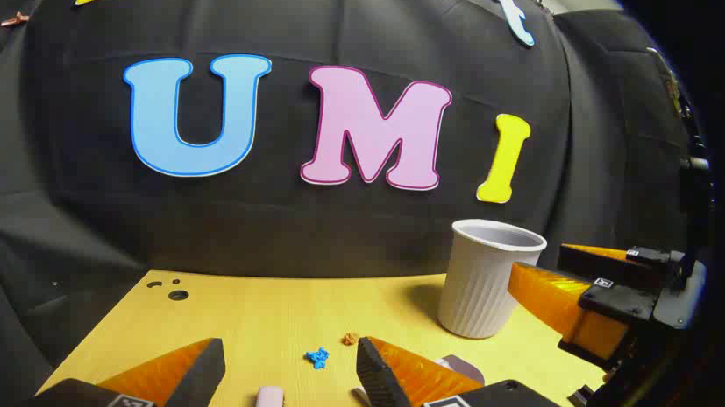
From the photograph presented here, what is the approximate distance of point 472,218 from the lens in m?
0.783

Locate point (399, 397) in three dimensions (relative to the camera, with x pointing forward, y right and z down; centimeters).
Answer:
(8.8, 2.2, 8.7)

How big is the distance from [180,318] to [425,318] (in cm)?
57.0

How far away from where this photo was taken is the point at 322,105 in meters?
0.567

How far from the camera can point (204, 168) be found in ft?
1.734

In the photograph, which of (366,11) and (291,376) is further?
(366,11)

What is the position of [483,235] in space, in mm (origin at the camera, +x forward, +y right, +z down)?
(675, 317, 88)

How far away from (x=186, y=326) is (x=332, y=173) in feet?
1.642

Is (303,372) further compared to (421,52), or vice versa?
(421,52)

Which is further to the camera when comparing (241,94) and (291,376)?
(241,94)

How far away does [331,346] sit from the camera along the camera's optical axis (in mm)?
487

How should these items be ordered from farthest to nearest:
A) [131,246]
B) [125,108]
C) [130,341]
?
[131,246]
[125,108]
[130,341]

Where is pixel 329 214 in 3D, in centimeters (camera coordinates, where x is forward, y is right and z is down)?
(66.7, -7.9, 3.1)

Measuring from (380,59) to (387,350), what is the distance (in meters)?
0.632

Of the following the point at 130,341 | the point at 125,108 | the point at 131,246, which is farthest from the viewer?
the point at 131,246

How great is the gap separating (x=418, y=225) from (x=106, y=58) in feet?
3.057

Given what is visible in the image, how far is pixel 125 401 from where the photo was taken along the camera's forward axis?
0.146ft

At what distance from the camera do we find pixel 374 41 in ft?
1.803

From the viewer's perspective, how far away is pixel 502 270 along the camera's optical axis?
476 millimetres

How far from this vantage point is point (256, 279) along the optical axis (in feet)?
2.304

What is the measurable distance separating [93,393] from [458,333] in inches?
25.37

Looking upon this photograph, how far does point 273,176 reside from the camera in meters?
0.594

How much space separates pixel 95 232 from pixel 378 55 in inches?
34.68
